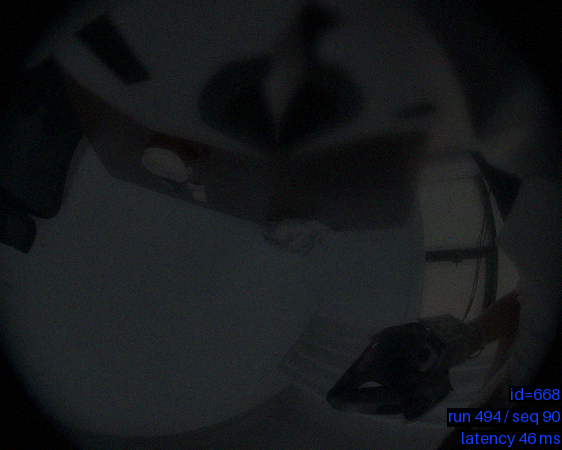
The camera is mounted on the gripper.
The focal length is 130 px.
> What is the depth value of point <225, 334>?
About 671 millimetres.
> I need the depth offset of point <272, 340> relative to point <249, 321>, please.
Just about 140 millimetres.
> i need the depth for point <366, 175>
About 281 millimetres from the camera.
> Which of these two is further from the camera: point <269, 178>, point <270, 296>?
That's point <270, 296>.
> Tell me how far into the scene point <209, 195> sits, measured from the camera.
About 500 millimetres from the camera.
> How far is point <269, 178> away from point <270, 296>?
roughly 935 millimetres
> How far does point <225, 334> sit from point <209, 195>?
841 millimetres
